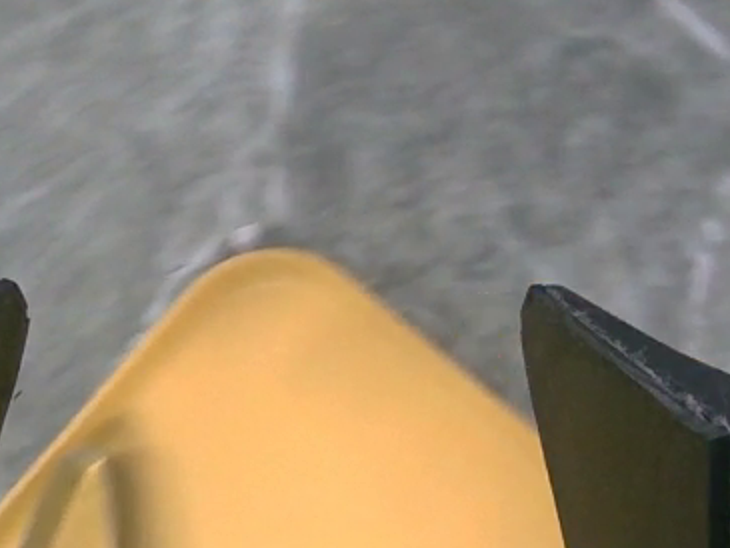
- Is the point at (1, 533) less than 17 centimeters from the camera?
- No
- From where this photo was taken, how far away is the point at (583, 349)? [centimeters]
- 11.5 centimeters
- What distance separates the point at (311, 383) from the camera? [centimeters]
- 26.3 centimeters
- Depth reading at the point at (571, 445)? [centimeters]
- 12.2 centimeters
- Between the point at (9, 267) and the point at (571, 445), what's the distance? [centimeters]
- 22.7 centimeters
- Distance of the point at (75, 15) from the lens? [centimeters]
- 31.1 centimeters
- depth of the point at (9, 267)
[centimeters]
- 29.1 centimeters
